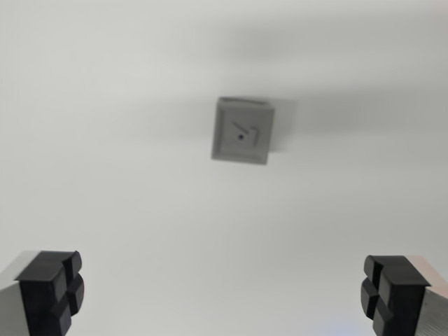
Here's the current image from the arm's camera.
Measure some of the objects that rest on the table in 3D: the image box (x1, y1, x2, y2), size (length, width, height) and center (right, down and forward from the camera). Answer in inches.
1. gray square box: [212, 97, 274, 164], [2.1, 2.1, 2.1], [0.7, -1.6, 14.0] in

